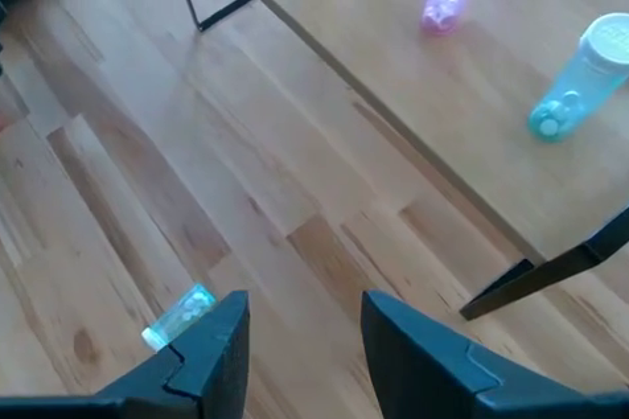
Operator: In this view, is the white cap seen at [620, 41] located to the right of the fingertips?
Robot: Yes
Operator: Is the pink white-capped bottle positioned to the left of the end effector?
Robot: No
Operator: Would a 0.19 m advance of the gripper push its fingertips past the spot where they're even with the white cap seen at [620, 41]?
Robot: Yes
